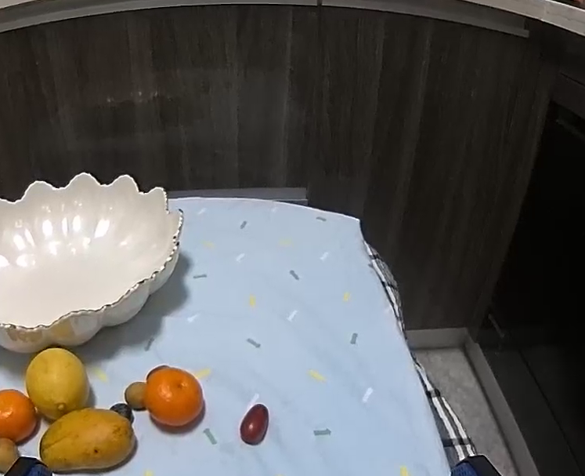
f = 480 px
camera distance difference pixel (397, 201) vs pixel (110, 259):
32.1cm
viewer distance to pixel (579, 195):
66.6cm
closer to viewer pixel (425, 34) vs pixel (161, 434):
Pixel (161, 434)
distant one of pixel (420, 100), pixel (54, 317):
Pixel (420, 100)
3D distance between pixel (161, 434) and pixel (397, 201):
62.4cm
